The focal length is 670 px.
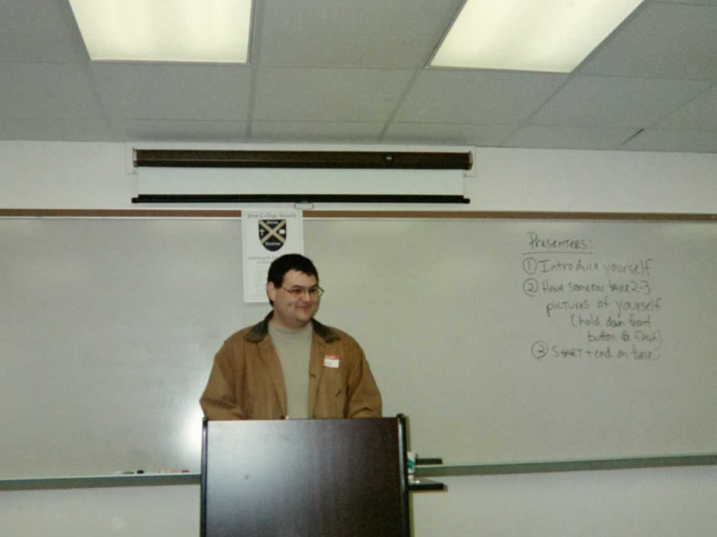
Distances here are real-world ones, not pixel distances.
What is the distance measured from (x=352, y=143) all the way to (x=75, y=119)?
143 centimetres

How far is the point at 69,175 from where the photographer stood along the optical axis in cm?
342

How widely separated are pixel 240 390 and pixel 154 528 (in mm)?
1146

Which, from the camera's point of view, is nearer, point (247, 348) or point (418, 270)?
point (247, 348)

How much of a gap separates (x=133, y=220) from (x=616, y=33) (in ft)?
7.79

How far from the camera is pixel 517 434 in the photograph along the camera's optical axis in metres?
3.57

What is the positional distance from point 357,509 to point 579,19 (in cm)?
208

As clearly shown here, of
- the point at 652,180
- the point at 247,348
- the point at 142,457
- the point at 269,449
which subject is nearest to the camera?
the point at 269,449

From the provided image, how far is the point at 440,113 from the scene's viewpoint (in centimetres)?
335

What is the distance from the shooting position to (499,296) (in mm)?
3676

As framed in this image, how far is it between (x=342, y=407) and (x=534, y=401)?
1435 millimetres

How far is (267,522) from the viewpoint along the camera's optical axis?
136cm

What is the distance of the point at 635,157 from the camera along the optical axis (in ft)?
13.2

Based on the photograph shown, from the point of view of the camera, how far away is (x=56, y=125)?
127 inches

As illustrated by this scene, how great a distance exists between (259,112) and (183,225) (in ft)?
2.37

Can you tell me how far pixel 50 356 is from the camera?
3214 mm

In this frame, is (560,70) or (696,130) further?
(696,130)

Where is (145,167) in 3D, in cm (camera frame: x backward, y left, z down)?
(-344, 111, -53)

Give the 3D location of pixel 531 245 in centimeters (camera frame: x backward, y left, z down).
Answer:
(-375, -95, -13)

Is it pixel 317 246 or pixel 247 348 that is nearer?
pixel 247 348

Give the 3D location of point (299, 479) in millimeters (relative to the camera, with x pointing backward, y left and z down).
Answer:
(-1391, 124, 440)

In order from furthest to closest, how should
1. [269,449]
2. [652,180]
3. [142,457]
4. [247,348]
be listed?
[652,180]
[142,457]
[247,348]
[269,449]

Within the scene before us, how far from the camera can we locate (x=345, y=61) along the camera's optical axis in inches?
109
